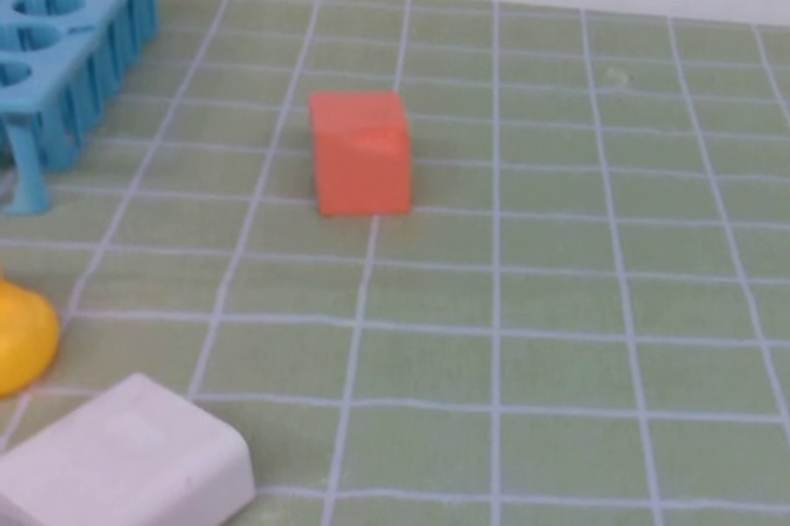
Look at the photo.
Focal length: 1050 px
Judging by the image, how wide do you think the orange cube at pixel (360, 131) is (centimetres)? 3.7 centimetres
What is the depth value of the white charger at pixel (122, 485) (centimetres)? 27.1 centimetres
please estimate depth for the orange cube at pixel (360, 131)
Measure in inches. 16.3 inches
